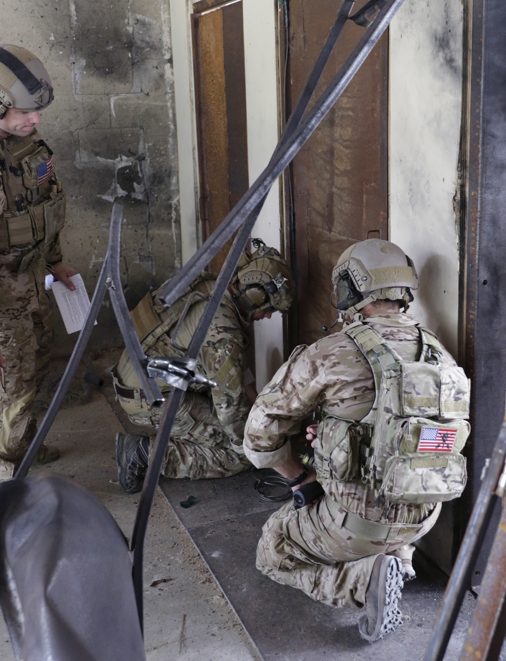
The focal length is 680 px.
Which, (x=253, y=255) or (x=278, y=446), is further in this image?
(x=253, y=255)

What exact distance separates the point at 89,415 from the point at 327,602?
2.52 metres

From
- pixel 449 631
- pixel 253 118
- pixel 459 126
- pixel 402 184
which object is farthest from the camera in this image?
pixel 253 118

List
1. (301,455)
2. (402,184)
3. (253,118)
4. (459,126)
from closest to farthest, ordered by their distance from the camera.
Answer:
(459,126), (402,184), (301,455), (253,118)

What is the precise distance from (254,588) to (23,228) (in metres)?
2.17

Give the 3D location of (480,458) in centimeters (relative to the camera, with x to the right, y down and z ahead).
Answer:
(83, 47, 246)

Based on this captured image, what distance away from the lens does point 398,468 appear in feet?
7.27

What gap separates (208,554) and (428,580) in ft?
3.10

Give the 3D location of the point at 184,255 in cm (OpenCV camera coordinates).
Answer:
(-57, -63, 563)

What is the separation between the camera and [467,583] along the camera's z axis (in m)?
0.92

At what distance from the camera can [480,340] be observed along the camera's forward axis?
236 cm

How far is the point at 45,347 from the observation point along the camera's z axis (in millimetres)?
4246

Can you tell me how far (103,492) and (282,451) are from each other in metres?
1.31

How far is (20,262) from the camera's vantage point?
369cm

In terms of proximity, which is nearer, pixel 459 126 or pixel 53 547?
pixel 53 547

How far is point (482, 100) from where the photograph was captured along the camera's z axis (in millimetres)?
2148

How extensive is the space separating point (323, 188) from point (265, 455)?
1.50 metres

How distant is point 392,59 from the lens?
265 cm

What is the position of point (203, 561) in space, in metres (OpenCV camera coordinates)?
(-0.22, 1.01, 2.95)

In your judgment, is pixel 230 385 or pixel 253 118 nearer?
pixel 230 385

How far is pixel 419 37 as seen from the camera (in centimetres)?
244

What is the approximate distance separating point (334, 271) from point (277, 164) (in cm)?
163

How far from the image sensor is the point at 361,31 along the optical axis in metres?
2.92
